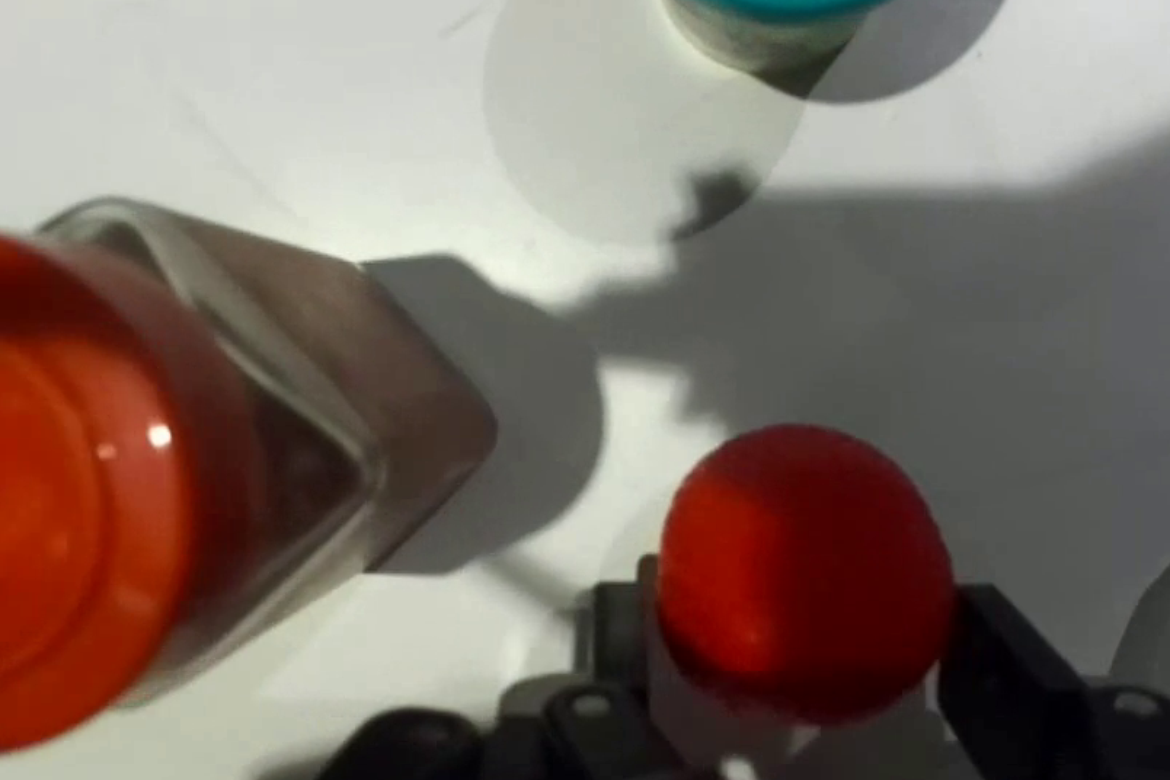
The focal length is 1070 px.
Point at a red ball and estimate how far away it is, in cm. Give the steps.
Location: (808, 569)
Edges: (661, 537), (950, 609)
Size in pixels = sqrt((950 - 661)^2 + (609 - 537)^2) = 298 px
Physical size: about 4.1 cm
Distance from the camera = focal length * physical size / size in pixels = 1070 * 4.1 / 298 = 14.7 cm
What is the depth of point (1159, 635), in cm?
18.1
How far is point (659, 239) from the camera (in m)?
0.18
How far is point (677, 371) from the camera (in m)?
0.18
